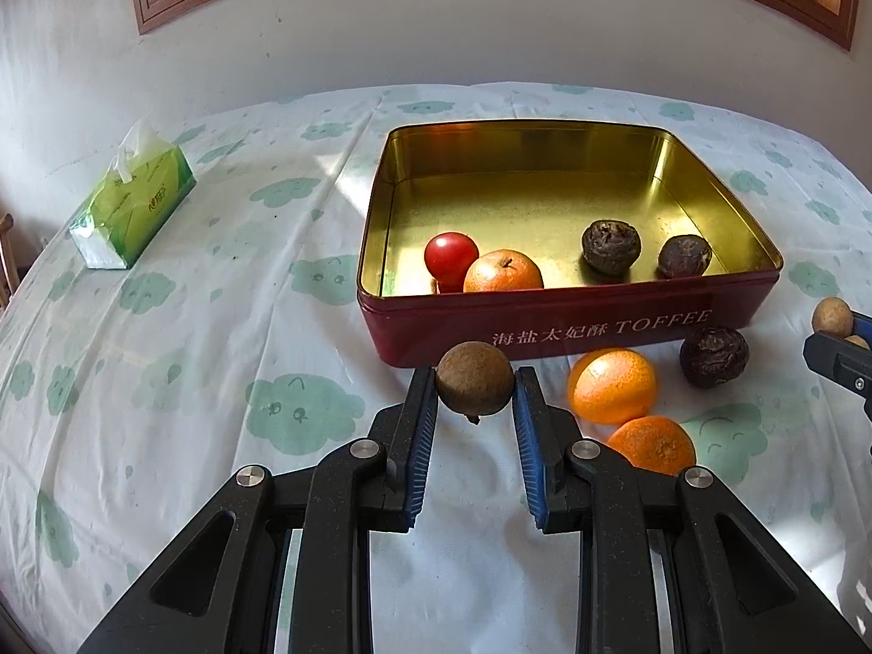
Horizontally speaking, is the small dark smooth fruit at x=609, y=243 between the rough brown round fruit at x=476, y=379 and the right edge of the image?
yes
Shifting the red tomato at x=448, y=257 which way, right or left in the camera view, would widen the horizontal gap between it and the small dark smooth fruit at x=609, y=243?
left
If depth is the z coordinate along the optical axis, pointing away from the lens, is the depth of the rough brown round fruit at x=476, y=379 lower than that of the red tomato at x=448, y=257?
yes
